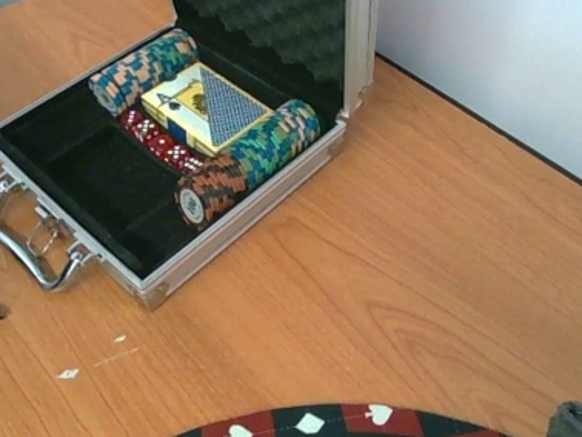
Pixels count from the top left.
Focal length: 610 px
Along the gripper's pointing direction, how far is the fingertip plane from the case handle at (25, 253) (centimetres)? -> Approx. 29.4 cm
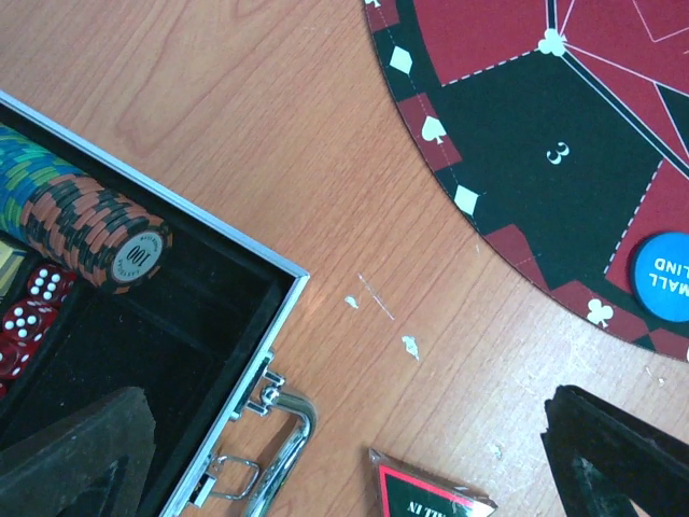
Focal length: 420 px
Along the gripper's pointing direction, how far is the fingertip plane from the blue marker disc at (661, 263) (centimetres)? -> Approx. 13.5 cm
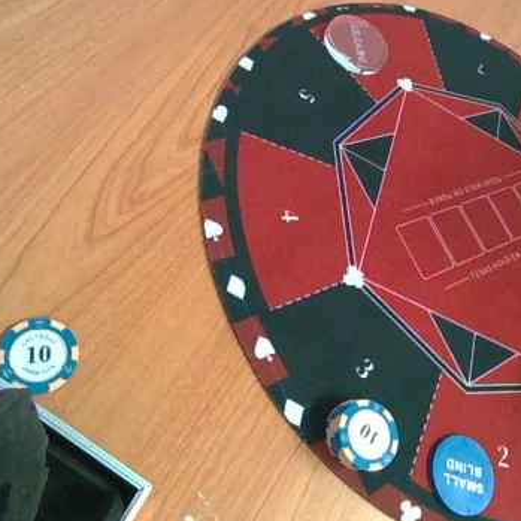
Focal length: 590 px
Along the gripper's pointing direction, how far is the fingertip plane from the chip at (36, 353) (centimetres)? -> Approx. 17.3 cm
